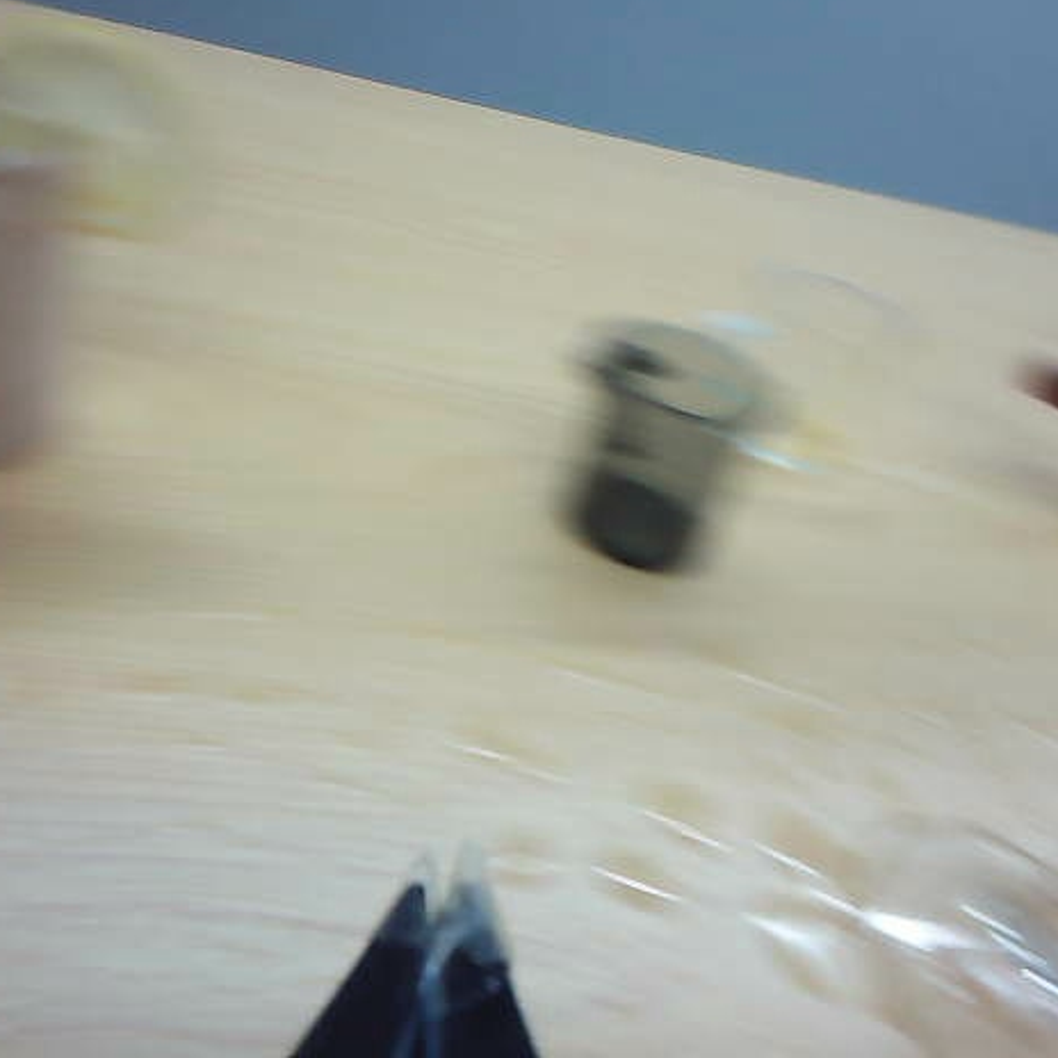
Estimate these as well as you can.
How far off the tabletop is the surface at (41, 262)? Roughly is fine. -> 6 cm
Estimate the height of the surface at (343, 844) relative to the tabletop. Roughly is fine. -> 0 cm
